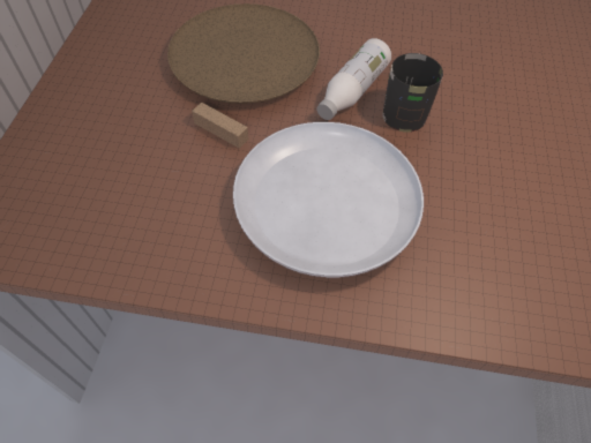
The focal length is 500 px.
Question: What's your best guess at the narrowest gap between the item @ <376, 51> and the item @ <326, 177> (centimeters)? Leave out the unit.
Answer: 2

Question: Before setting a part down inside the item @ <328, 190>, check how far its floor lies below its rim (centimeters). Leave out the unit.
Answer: 3

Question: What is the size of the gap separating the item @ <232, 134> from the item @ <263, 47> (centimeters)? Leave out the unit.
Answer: 2

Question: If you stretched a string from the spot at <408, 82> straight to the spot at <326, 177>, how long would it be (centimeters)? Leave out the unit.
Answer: 22

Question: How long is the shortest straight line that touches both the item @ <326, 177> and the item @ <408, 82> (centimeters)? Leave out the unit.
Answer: 6

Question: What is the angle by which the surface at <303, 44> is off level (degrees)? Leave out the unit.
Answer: 18

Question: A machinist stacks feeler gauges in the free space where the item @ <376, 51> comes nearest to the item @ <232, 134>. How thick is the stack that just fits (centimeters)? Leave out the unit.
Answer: 12

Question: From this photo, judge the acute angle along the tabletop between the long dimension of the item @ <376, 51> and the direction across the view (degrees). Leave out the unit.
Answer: 57

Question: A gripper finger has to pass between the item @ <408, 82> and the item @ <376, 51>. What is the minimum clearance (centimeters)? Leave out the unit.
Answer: 4

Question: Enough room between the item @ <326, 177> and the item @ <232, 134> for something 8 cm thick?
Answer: No.

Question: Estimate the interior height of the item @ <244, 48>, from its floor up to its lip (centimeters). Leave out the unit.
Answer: 2

